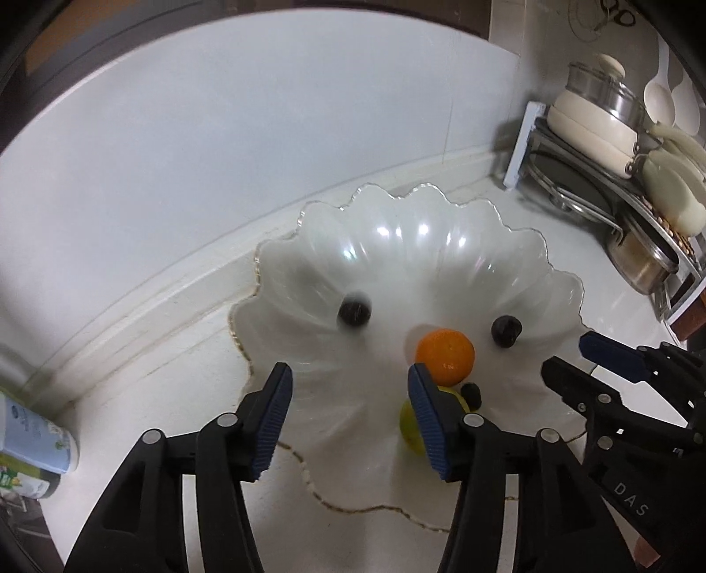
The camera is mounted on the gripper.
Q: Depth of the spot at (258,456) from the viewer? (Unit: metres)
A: About 0.069 m.
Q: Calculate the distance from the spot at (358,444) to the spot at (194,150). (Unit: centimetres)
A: 24.0 cm or so.
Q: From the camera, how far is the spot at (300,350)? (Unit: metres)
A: 0.202 m or so.
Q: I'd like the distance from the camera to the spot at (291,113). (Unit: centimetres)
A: 17.9 cm from the camera.
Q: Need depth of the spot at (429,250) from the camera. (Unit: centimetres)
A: Looks like 26.3 cm.
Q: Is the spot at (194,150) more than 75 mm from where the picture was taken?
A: yes
